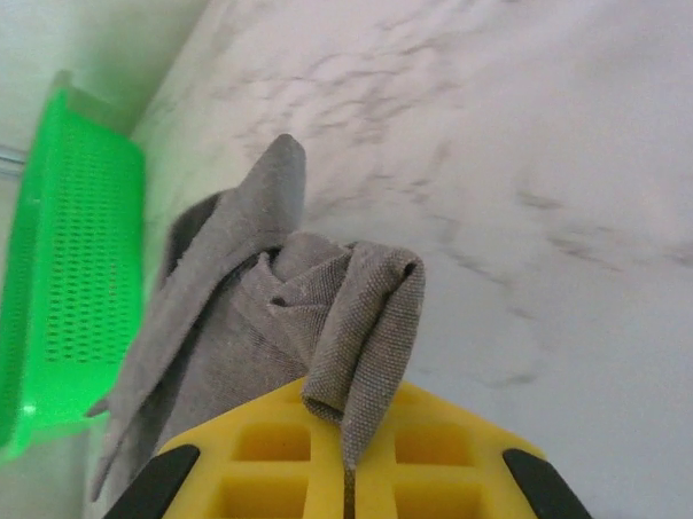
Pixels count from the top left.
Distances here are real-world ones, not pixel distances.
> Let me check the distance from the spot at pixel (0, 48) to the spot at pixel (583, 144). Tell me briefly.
57.8 cm or so.
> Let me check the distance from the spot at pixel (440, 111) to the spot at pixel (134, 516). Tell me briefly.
18.7 cm or so.
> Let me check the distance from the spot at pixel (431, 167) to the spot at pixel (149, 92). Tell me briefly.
48.4 cm or so.
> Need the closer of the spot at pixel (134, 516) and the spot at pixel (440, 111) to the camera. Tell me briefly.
Pretty sure it's the spot at pixel (134, 516).
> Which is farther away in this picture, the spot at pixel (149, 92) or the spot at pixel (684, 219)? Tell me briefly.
It would be the spot at pixel (149, 92).
